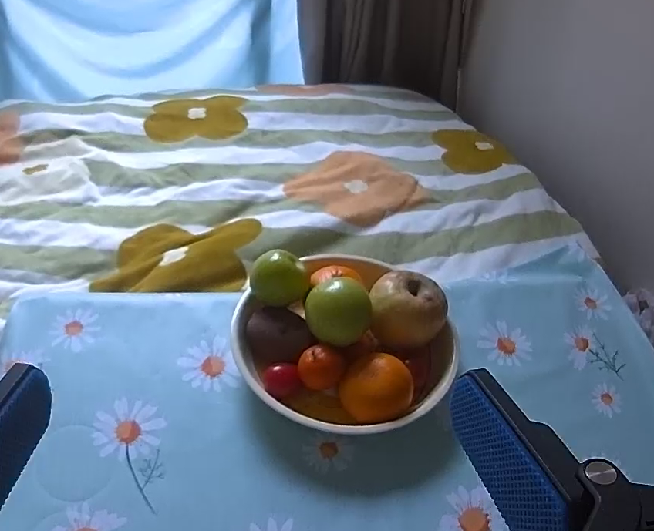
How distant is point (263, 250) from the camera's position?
2.523 ft

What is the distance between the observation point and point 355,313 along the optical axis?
37.1 centimetres

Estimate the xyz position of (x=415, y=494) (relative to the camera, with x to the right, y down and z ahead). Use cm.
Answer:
(7.2, 17.5, 33.1)

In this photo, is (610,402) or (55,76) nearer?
(610,402)

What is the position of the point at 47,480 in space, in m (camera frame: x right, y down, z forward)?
(-0.206, 0.171, 0.291)

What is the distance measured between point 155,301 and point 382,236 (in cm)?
50.0

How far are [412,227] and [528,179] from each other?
0.340 m

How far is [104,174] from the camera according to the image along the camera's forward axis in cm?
91.0

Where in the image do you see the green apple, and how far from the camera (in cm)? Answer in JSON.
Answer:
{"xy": [338, 310], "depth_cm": 36.7}

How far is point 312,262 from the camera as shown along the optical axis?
46.8cm

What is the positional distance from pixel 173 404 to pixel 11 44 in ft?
4.891

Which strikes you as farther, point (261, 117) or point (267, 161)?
point (261, 117)

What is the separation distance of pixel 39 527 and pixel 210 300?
0.271m

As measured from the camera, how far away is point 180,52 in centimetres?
142.0

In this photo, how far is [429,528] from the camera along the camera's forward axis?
310 millimetres

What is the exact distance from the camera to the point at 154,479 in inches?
12.32

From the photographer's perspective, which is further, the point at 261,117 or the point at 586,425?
the point at 261,117

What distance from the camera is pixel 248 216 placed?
862 mm
